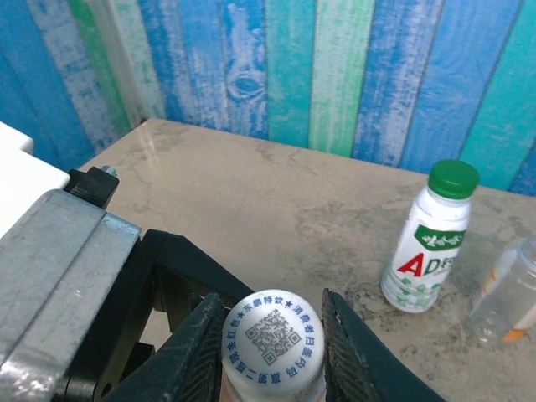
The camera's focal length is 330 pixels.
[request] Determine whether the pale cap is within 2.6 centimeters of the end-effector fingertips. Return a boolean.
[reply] True
